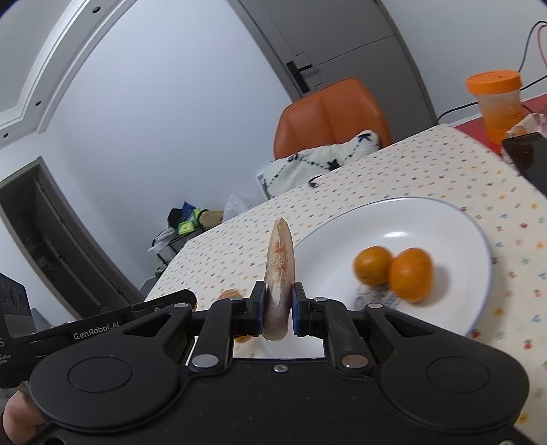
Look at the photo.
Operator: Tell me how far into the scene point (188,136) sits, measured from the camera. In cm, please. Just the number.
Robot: 172.4
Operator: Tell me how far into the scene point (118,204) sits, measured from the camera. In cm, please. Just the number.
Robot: 211.7
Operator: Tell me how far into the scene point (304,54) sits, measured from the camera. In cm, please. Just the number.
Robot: 134.2
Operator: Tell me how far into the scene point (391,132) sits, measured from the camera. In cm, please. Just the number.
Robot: 152.8
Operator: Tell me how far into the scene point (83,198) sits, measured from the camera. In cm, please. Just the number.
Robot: 213.6
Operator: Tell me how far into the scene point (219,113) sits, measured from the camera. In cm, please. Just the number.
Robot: 161.8
